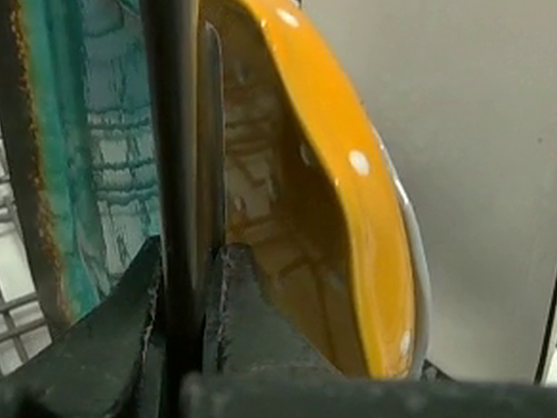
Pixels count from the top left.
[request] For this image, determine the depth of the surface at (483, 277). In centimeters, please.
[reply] 28.5 centimeters
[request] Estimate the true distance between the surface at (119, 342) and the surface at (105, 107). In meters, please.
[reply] 0.088 meters
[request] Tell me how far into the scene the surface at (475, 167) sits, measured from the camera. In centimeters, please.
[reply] 27.4 centimeters
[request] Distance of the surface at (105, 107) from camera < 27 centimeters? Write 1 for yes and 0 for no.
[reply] 1
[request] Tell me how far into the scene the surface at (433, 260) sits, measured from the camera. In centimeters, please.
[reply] 30.7 centimeters
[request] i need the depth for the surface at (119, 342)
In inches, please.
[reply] 3.6 inches
